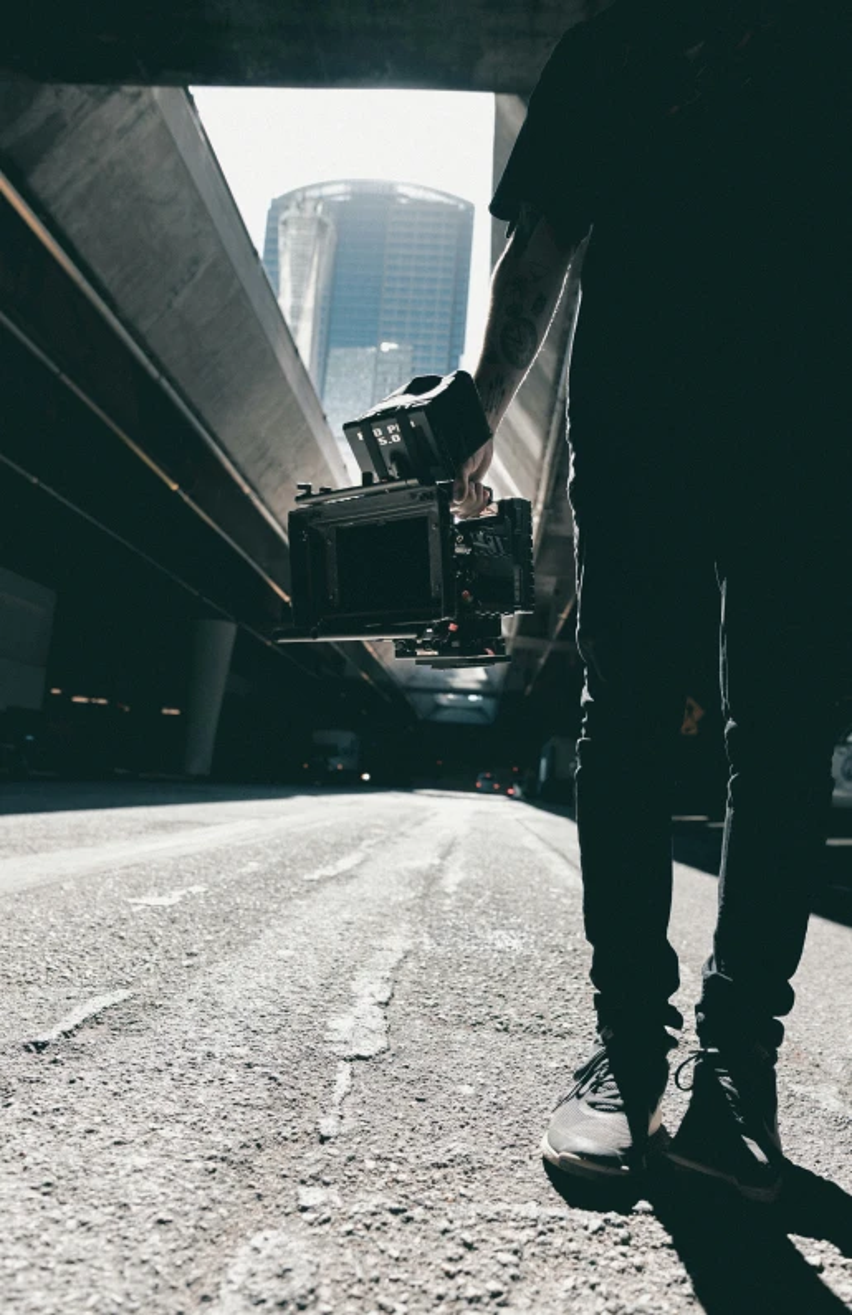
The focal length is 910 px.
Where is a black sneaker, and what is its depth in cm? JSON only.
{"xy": [732, 1120], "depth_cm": 92.8}
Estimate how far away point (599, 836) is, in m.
1.072
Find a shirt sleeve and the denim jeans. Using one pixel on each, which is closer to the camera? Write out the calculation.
Shirt sleeve: pixel (561, 139), depth ≈ 125.5 cm
Denim jeans: pixel (768, 697), depth ≈ 104.0 cm
Depths: 104.0 < 125.5
Closer: denim jeans
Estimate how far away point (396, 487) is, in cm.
130.2
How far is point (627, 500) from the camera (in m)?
1.121
